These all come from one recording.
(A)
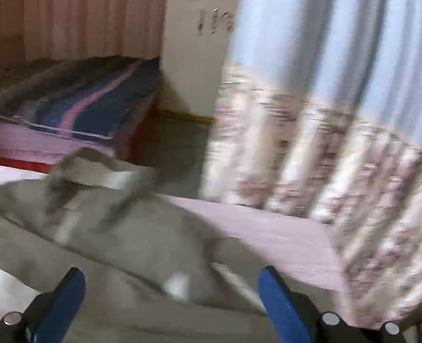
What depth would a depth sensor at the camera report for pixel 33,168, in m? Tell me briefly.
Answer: I'd say 1.19m.
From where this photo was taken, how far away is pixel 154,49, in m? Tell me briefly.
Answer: It's about 2.75m away.
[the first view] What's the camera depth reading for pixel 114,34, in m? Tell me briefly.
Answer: The camera is 2.61m from pixel 114,34.
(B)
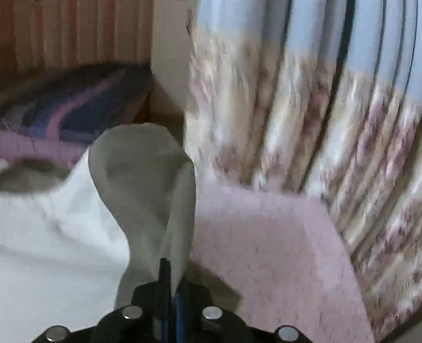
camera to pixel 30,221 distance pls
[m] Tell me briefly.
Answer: 0.22m.
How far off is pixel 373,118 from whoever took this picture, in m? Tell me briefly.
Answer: Roughly 0.35m from the viewpoint.
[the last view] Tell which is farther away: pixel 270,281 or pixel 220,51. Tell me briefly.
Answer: Pixel 220,51 is the farther one.
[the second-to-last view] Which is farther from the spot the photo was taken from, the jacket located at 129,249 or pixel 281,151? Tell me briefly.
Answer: That's pixel 281,151.
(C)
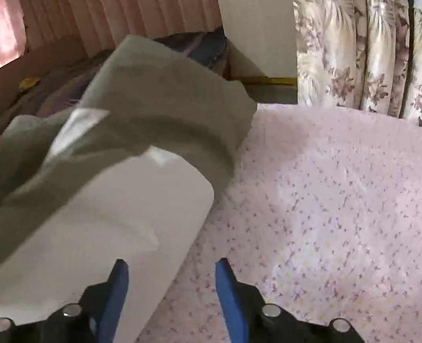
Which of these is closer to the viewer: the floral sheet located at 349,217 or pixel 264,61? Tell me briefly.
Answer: That's the floral sheet located at 349,217.
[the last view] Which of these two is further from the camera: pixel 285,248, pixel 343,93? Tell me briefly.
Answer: Pixel 343,93 is further away.
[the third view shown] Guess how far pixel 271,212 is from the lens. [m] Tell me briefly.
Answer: Pixel 271,212 sits about 0.24m away.
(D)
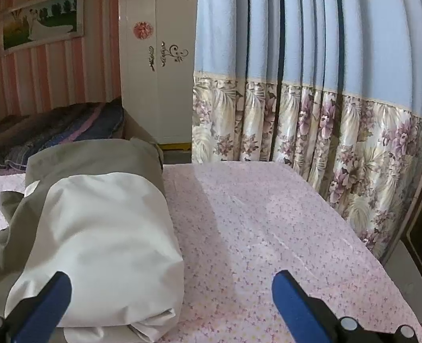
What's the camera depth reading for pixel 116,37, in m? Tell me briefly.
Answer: About 2.70m.
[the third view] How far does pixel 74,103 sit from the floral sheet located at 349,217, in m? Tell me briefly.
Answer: That's roughly 1.67m.
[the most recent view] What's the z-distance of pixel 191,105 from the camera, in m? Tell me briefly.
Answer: 2.74m or so.
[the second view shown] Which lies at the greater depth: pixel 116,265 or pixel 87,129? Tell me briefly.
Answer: I'd go with pixel 87,129.
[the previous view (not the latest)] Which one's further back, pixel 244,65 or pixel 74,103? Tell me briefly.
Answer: Pixel 244,65, I'd say.
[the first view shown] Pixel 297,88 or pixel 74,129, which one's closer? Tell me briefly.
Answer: Pixel 297,88 is in front.
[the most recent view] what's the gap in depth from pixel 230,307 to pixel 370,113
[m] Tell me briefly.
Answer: Just about 0.43m.
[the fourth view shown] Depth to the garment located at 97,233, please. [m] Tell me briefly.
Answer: I'd say 0.23m.
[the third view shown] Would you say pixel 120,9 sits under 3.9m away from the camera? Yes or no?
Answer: Yes.
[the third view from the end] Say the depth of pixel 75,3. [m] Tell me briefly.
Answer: 2.24m.
